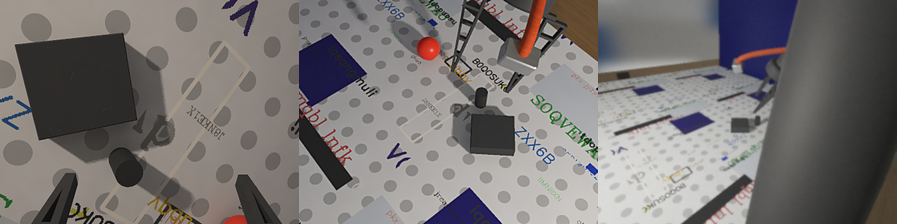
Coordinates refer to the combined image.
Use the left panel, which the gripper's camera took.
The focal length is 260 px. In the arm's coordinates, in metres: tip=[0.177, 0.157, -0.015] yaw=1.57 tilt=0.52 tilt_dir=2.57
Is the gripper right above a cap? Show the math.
Cap: at (125, 167)
Where the gripper would land: (125, 140)
Gap right in the picture ≈ -0.007 m
Gap up in the picture ≈ -0.010 m
Picture right, in the arm's axes = (cos(yaw), sin(yaw)) = (cos(1.57), sin(1.57)) = (0.001, 1.000)
Picture up, in the arm's axes = (-sin(yaw), cos(yaw)) = (-1.000, 0.001)
Move = gap right * picture right + gap up * picture up = -0.007 * (0.001, 1.000) + (-0.010) * (-1.000, 0.001) = (0.010, -0.007) m
Target = tip + move = (0.177, 0.157) + (0.010, -0.007) = (0.187, 0.150) m
Length of the move = sqrt(0.010^2 + (-0.007)^2) = 0.012 m
Lined up (within 0.02 m)? 0.012 < 0.02, so yes
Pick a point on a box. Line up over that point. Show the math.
Box: at (77, 84)
Where the gripper would land: (125, 140)
Gap right in the picture ≈ -0.035 m
Gap up in the picture ≈ 0.045 m
Picture right, in the arm's axes = (cos(yaw), sin(yaw)) = (cos(1.57), sin(1.57)) = (0.001, 1.000)
Picture up, in the arm's axes = (-sin(yaw), cos(yaw)) = (-1.000, 0.001)
Move = gap right * picture right + gap up * picture up = -0.035 * (0.001, 1.000) + 0.045 * (-1.000, 0.001) = (-0.045, -0.035) m
Target = tip + move = (0.177, 0.157) + (-0.045, -0.035) = (0.132, 0.122) m
Length of the move = sqrt((-0.045)^2 + (-0.035)^2) = 0.057 m
Lined up before the move (within 0.02 m)? 0.057 >= 0.02, so no
